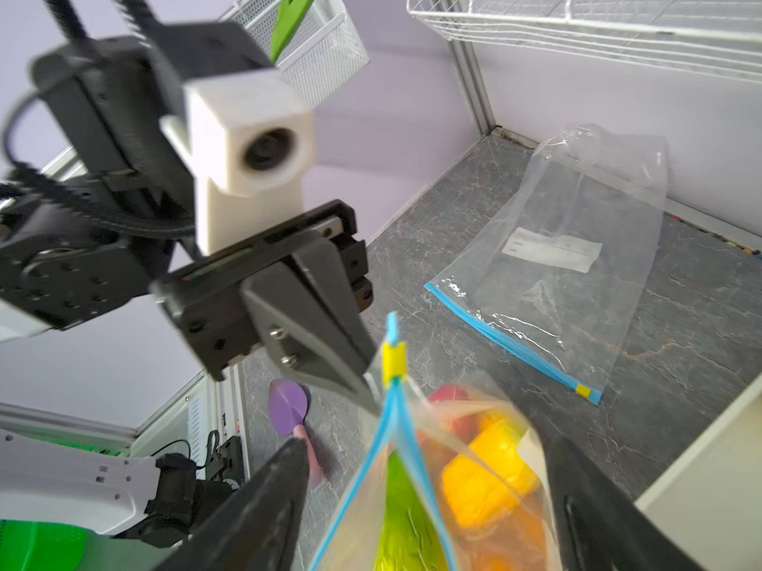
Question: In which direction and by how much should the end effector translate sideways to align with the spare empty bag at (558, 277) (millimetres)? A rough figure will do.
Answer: right: 184

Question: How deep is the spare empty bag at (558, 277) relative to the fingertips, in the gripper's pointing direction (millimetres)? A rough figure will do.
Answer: 336

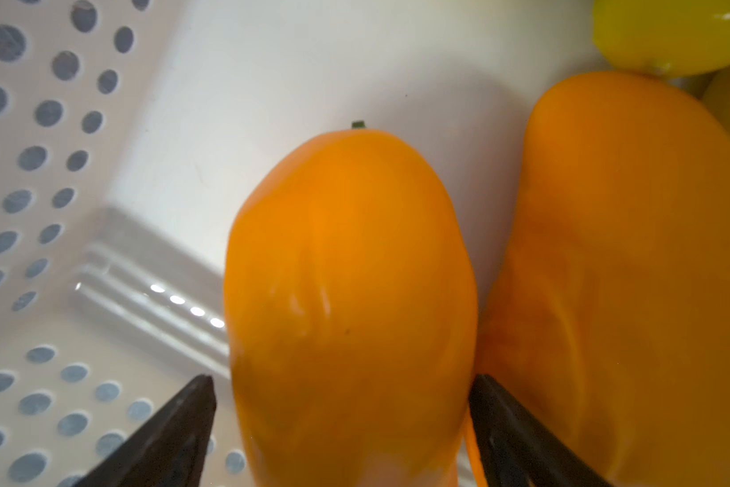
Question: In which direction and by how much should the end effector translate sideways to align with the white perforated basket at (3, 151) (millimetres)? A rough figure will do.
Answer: left: 95

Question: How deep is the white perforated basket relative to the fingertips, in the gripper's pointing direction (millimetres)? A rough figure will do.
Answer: 20

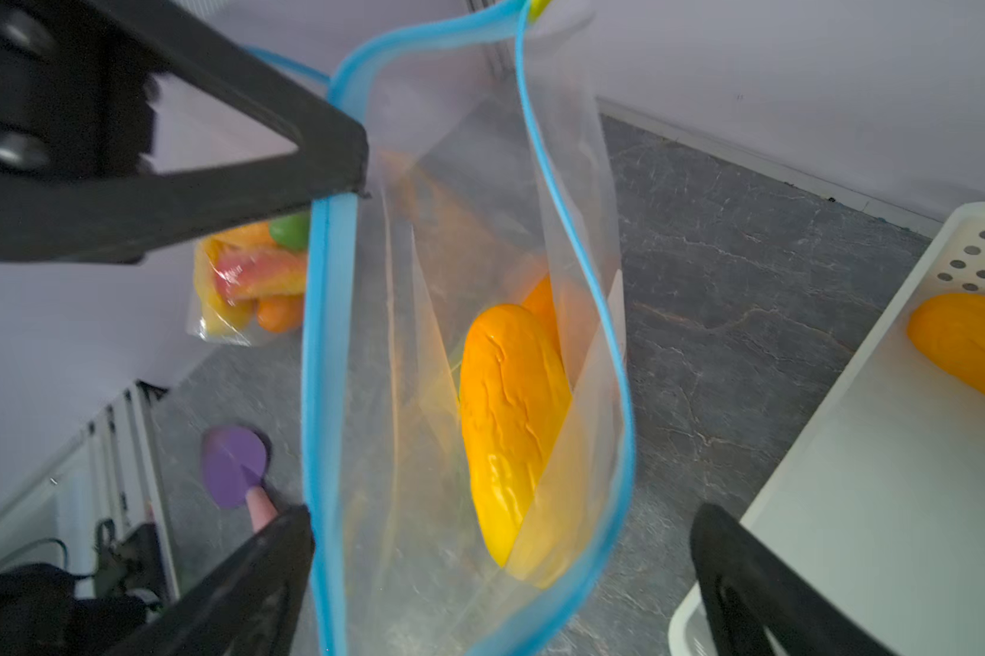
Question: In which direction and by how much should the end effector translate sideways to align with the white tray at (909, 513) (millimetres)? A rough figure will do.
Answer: right: 268

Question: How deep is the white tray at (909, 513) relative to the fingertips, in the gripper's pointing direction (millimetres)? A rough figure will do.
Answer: 115

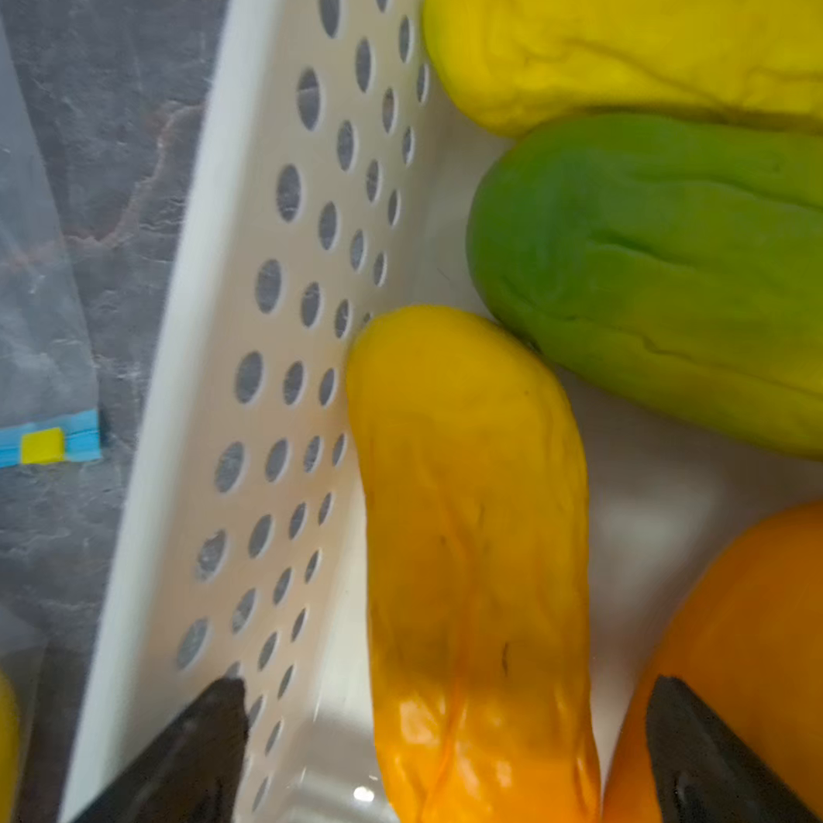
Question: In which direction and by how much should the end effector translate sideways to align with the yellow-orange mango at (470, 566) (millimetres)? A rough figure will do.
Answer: right: 5

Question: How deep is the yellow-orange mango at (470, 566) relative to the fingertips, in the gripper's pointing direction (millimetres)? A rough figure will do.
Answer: 13

